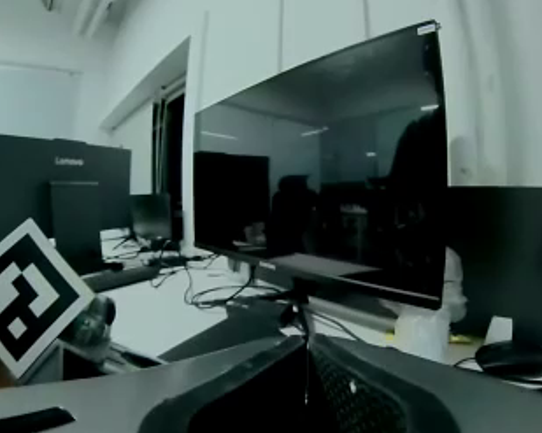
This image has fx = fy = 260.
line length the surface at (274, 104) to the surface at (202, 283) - 51.5cm
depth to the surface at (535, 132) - 32.3cm
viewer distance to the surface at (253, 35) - 84.5cm
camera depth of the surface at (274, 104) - 45.9cm
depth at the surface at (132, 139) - 228.1cm
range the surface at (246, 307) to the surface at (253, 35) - 88.9cm
